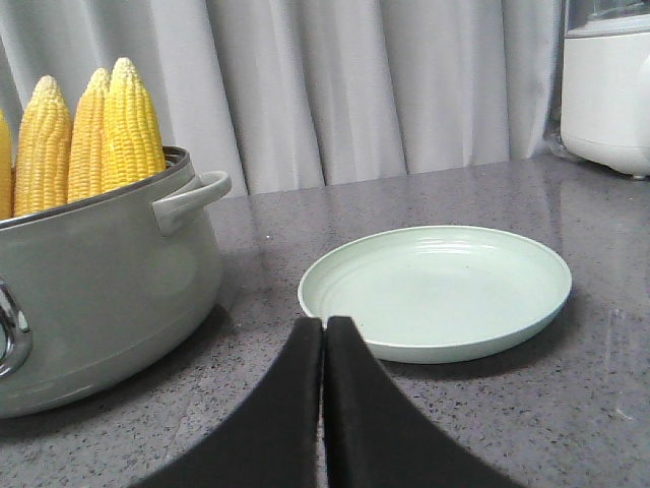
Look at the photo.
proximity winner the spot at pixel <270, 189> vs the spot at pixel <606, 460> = The spot at pixel <606, 460>.
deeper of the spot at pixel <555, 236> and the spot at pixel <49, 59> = The spot at pixel <49, 59>.
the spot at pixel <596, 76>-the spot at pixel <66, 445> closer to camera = The spot at pixel <66, 445>.
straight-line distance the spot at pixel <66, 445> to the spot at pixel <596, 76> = 24.8 in.
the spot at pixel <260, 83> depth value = 29.6 in.
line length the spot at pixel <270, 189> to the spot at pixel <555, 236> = 17.8 in.
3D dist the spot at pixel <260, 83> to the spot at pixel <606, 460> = 25.6 in.
